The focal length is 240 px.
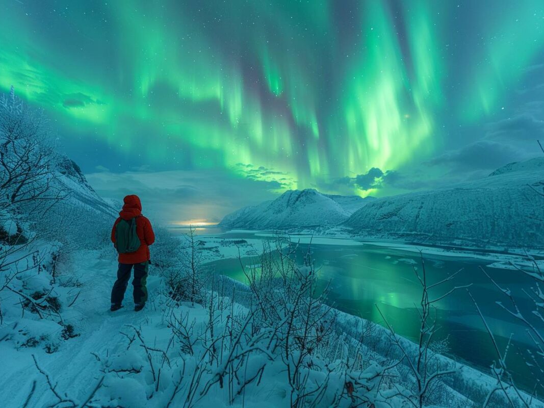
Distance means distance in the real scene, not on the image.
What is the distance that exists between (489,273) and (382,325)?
33.4m

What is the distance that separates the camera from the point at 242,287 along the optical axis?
2887cm

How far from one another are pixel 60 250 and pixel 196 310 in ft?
20.3

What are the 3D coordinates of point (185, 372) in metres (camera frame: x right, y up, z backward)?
(-0.94, -1.84, -2.66)

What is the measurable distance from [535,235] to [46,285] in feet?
367

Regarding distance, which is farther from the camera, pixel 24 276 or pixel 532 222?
pixel 532 222

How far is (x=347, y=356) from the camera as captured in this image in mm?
3143

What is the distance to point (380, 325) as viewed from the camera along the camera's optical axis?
2164cm

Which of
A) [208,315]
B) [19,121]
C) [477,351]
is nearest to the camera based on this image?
[208,315]

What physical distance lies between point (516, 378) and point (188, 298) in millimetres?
20989

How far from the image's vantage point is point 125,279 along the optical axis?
5824 mm

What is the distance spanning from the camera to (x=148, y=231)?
236 inches

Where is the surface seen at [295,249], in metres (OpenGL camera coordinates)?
(0.39, -0.78, -4.18)

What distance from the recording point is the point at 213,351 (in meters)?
2.97

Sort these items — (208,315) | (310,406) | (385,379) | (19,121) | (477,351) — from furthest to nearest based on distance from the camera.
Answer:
1. (477,351)
2. (19,121)
3. (208,315)
4. (385,379)
5. (310,406)

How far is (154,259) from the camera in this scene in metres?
19.5

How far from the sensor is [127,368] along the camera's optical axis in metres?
2.70

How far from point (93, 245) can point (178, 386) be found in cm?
2378

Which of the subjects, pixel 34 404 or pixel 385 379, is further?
pixel 385 379

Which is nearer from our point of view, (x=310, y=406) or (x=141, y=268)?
(x=310, y=406)

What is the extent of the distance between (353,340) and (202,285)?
42.9 feet

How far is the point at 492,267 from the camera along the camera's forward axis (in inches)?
1871

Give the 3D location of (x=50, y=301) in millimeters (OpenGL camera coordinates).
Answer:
(-4424, -1955, -4827)
